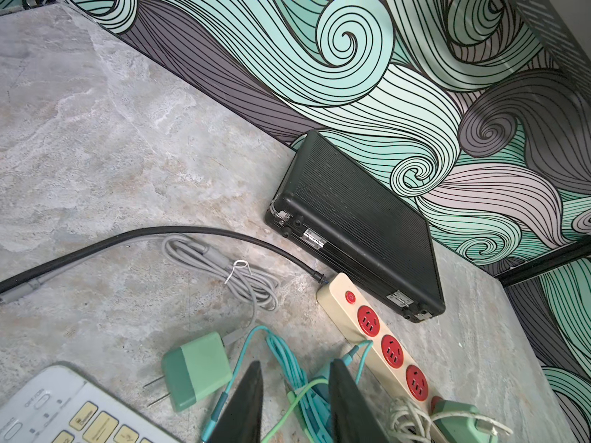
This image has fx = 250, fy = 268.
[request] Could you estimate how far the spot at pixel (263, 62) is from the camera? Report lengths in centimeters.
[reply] 44.3 cm
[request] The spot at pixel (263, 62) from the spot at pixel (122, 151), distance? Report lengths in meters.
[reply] 0.279 m
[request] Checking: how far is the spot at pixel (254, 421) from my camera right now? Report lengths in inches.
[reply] 2.9 in
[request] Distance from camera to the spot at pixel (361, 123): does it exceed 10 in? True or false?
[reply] True
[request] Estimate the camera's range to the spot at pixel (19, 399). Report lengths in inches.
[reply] 6.2 in
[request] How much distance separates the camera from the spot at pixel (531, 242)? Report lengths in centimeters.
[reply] 66.9 cm
